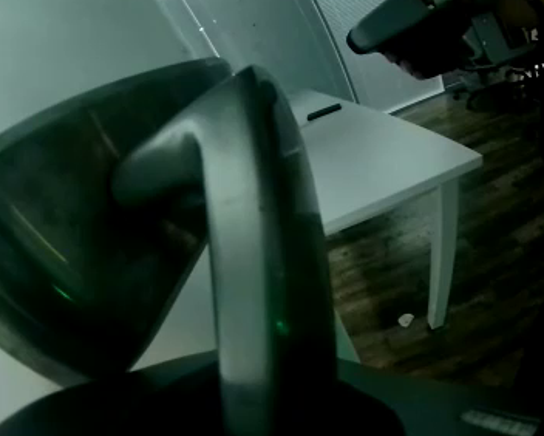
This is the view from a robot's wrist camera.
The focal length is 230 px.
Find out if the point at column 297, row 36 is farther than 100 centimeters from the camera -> yes
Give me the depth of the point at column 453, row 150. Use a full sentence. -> The depth at the point at column 453, row 150 is 38.8 centimeters.
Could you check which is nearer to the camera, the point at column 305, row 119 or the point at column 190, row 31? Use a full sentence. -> The nearer to the camera, of the point at column 305, row 119 and the point at column 190, row 31, is the point at column 305, row 119.
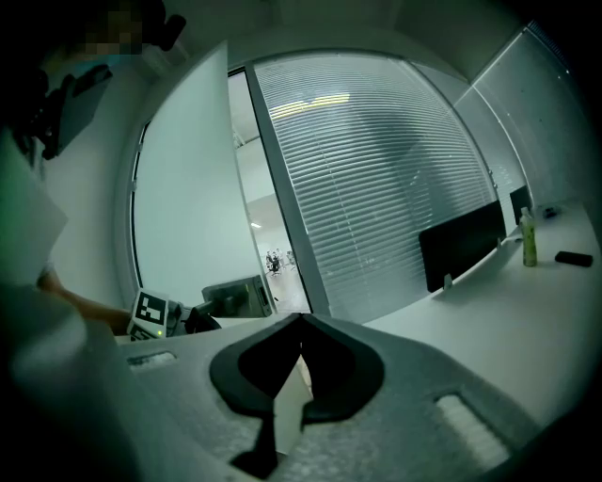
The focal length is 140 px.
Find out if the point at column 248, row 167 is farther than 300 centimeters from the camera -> no
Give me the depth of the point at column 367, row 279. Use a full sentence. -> The depth at the point at column 367, row 279 is 43.8 centimeters.
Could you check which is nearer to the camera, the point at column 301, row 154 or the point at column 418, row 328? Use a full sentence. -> The nearer to the camera, of the point at column 301, row 154 and the point at column 418, row 328, is the point at column 418, row 328.
